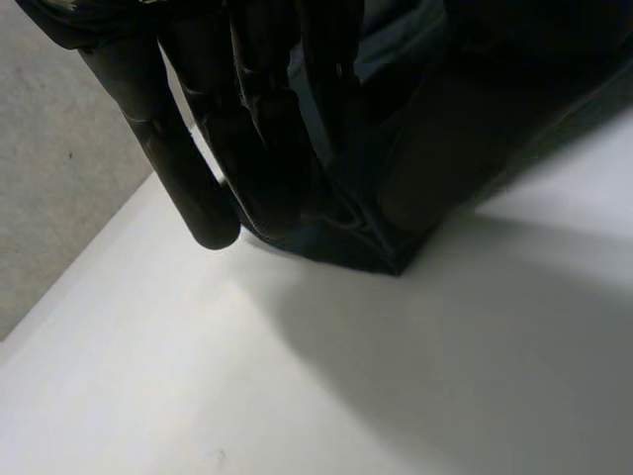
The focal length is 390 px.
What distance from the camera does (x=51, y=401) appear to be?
0.892ft

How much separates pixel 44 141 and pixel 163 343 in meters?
0.491

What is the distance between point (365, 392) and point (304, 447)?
0.085 feet

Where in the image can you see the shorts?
[356,242]

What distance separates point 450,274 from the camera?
5.07 inches

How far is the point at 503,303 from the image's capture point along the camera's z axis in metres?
0.112

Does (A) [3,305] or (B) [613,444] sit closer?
(B) [613,444]

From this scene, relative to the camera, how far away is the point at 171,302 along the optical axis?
0.246m

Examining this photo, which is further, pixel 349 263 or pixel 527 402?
pixel 349 263

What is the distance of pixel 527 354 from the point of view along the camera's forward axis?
0.325ft

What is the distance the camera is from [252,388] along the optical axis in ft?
0.494

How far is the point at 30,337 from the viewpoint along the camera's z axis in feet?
1.461

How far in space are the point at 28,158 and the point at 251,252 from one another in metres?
0.507

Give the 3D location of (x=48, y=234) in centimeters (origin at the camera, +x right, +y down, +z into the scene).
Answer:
(-40.2, -1.0, 57.6)

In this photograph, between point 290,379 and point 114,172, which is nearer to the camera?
point 290,379

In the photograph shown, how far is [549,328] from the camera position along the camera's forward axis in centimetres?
10.0

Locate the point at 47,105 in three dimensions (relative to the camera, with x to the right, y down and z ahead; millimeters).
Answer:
(-380, -191, 543)
